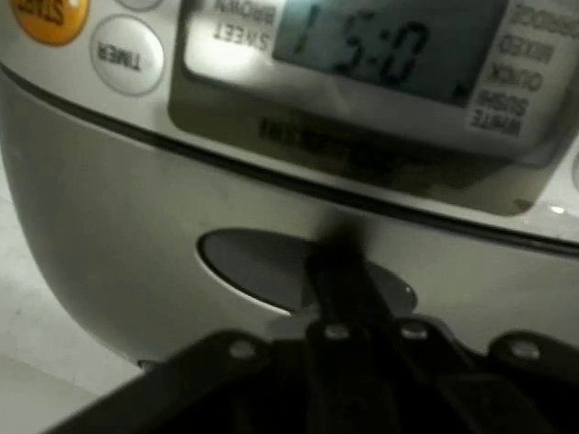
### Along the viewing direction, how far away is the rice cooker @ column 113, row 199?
178 mm

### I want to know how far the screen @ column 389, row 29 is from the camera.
147 mm

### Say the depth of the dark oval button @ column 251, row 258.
180 mm

